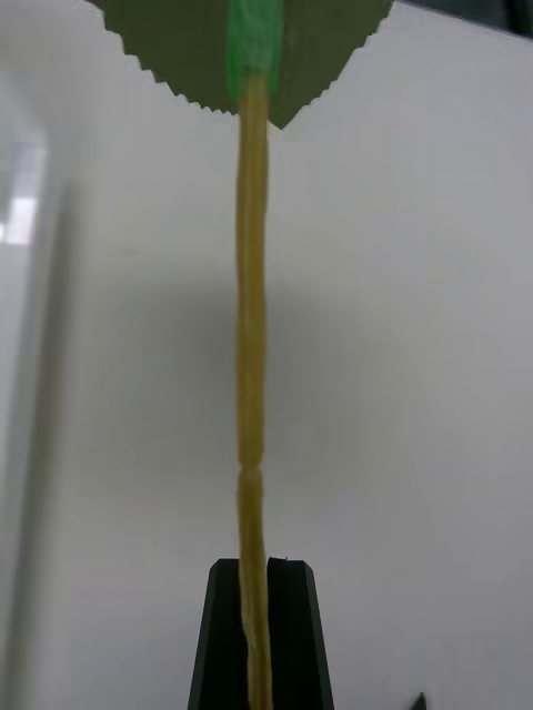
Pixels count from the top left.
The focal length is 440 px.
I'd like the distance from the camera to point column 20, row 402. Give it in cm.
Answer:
Estimated at 21.9 centimetres.
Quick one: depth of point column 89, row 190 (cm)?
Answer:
24.9 centimetres, roughly.
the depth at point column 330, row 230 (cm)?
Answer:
It's roughly 28.4 centimetres from the lens.
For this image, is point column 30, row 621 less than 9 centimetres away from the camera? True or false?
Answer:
false
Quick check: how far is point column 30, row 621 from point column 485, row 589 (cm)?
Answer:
26.8 centimetres or so.
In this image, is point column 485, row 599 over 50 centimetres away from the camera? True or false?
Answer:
false
